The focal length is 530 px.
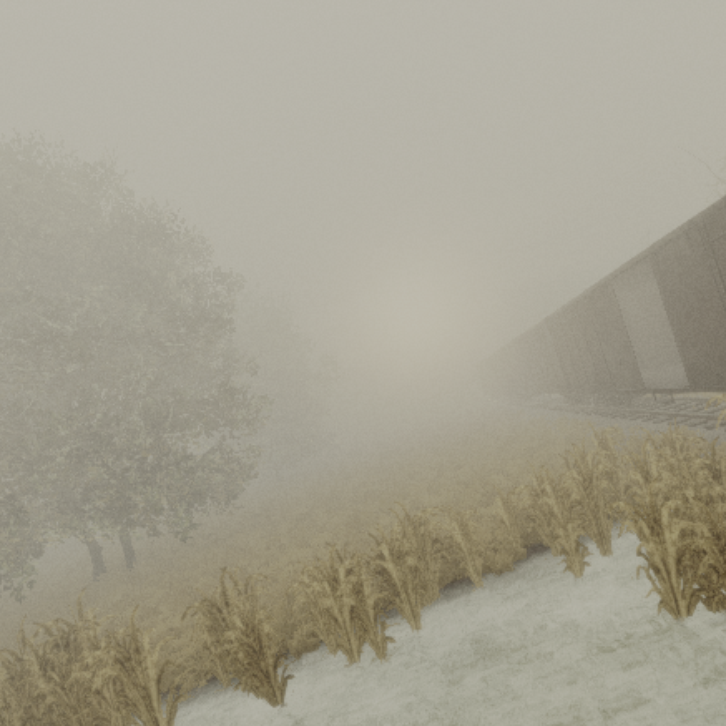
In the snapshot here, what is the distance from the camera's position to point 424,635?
851 cm

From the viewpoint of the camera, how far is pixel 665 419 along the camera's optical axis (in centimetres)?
1549

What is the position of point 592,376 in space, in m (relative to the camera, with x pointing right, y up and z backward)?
(8.88, -0.55, -19.53)

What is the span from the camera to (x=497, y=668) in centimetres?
699

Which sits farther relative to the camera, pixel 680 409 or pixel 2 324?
pixel 2 324

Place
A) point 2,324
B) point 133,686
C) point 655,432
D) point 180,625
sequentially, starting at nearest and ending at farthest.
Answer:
point 133,686 → point 180,625 → point 655,432 → point 2,324

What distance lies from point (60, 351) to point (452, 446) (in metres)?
18.7

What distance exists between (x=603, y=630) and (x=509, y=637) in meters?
1.41

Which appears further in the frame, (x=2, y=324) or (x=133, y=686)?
(x=2, y=324)

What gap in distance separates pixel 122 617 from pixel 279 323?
3042cm

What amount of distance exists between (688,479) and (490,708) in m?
4.10

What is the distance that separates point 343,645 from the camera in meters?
8.11

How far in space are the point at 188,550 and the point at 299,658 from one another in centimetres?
1448

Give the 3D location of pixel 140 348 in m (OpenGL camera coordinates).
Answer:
(-8.72, 0.50, -22.54)

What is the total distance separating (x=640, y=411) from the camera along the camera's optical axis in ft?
58.4

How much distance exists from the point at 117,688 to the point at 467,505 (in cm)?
889

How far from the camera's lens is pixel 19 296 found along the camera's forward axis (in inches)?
718

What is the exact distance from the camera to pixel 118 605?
1521 centimetres

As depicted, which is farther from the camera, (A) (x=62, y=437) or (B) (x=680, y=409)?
(A) (x=62, y=437)

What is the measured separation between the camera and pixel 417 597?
27.9 ft

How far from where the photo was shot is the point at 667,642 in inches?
245

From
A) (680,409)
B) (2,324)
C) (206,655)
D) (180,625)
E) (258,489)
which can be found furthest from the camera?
(258,489)
